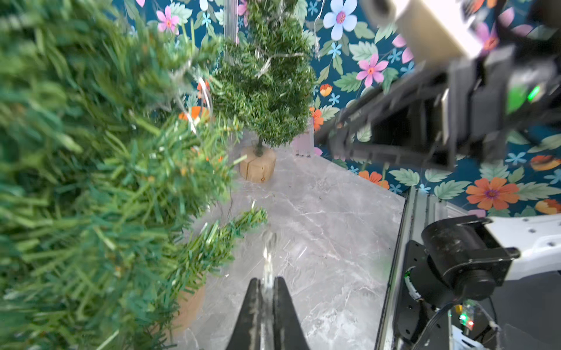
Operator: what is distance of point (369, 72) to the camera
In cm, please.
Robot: 53.3
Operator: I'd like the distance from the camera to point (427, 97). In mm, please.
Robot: 122
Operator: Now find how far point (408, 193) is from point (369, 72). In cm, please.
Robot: 34.4
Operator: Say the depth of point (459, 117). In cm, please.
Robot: 11.9
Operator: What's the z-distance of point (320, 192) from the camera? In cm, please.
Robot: 51.7
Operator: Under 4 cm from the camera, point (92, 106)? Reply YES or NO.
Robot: NO.
